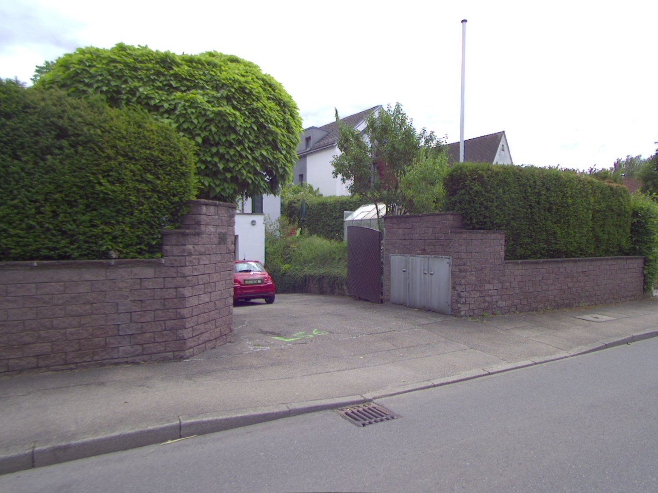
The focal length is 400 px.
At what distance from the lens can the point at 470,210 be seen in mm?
8600

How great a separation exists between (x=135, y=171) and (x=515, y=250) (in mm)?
8209

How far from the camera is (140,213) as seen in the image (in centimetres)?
516

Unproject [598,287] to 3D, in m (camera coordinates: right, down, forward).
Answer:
(7.23, 1.07, 10.78)

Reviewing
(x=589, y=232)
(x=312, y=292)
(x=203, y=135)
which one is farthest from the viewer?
(x=312, y=292)

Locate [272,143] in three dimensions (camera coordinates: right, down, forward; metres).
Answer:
(-1.05, -1.86, 7.65)

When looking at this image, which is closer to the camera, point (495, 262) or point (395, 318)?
point (395, 318)

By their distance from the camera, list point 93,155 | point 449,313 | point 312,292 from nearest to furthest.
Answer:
point 93,155 < point 449,313 < point 312,292

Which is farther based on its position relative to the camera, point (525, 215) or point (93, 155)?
point (525, 215)

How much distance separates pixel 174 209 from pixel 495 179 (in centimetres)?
670

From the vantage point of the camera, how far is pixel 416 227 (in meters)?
9.38

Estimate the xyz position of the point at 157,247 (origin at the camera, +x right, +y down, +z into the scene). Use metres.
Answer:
(-2.09, 0.01, 4.98)

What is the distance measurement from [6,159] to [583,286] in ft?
39.1

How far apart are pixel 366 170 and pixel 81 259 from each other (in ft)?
36.7

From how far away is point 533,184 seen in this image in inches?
374

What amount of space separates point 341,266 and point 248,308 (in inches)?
211

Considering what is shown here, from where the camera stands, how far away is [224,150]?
6.94 m

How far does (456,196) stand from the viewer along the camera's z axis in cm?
880

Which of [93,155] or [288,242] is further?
[288,242]

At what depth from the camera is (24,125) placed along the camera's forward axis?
4.43m

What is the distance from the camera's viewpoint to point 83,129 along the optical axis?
474 centimetres

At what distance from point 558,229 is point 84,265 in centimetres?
1009

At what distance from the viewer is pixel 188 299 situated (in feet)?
17.4
